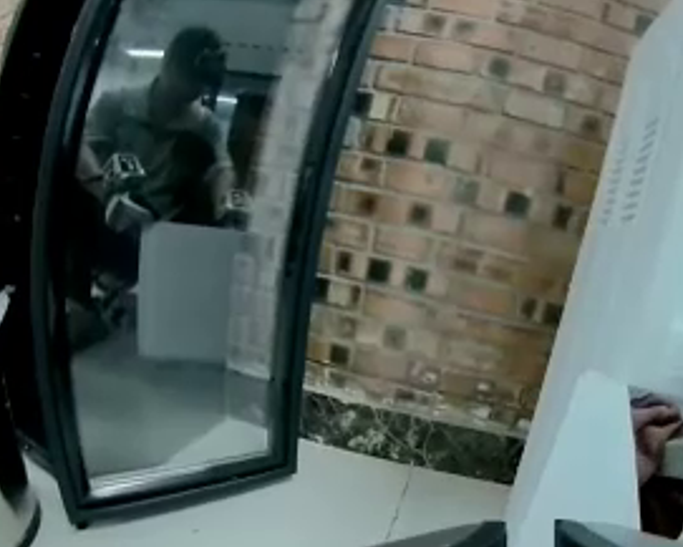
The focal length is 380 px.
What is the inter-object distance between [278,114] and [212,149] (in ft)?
0.342

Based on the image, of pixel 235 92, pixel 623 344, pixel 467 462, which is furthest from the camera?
pixel 467 462

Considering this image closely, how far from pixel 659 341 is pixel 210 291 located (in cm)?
58.3

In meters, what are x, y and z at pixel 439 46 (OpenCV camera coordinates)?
(0.149, -0.431, 0.675)

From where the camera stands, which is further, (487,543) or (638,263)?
(638,263)

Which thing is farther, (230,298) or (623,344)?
(230,298)

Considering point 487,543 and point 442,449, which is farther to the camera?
point 442,449

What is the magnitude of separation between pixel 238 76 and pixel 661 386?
63.3 centimetres

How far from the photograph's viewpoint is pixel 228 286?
24.39 inches

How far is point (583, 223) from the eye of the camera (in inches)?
22.99

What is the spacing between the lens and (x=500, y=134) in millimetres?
638

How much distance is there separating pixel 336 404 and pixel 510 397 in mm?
357

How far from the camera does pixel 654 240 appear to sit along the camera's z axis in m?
0.239

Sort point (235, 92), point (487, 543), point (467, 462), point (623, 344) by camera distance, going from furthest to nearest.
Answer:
point (467, 462) > point (235, 92) > point (623, 344) > point (487, 543)

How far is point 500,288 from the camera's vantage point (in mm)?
653

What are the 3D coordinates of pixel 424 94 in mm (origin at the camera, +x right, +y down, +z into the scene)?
(131, -335, 691)

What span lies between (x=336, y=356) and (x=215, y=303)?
0.278 meters

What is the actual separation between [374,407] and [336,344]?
0.147 meters

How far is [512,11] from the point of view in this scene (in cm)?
61.6

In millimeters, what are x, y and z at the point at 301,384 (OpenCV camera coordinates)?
(-71, 177, 640)

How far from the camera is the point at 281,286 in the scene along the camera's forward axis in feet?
2.067

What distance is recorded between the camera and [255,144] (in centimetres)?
58.7

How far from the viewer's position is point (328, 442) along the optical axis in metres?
0.804
